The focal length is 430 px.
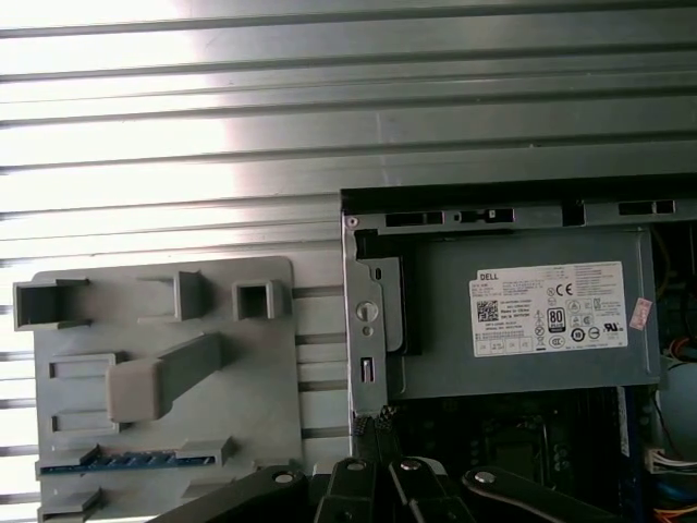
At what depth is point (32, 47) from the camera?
14.68 inches

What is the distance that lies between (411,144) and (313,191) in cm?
9.4

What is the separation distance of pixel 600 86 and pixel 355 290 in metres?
0.33

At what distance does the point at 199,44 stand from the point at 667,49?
41.1cm

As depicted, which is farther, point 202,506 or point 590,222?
point 590,222

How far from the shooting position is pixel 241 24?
0.37 metres

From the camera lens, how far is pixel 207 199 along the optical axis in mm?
370

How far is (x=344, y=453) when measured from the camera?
363 mm

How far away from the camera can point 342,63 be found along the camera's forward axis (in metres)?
0.37

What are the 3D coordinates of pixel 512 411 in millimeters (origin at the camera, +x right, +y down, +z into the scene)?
(134, 117, 348)

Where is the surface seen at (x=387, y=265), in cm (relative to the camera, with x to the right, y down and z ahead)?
(1.8, -0.1, 19.9)

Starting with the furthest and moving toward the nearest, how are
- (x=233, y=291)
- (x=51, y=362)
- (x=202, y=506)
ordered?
(x=51, y=362) → (x=233, y=291) → (x=202, y=506)

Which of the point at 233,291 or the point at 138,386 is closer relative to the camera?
the point at 138,386

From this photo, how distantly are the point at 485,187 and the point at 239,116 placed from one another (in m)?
0.25

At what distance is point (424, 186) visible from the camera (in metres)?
0.20

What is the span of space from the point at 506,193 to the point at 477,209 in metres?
0.01

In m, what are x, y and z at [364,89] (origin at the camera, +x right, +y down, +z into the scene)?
(0.015, -0.154, 0.373)

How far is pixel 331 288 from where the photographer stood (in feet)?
1.21

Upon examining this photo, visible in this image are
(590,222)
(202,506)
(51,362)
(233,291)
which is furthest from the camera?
(51,362)

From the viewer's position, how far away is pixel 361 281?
198 millimetres

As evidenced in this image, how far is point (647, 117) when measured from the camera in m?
0.37

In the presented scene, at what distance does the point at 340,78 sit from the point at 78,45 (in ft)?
0.76

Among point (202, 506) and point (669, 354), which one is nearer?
point (202, 506)
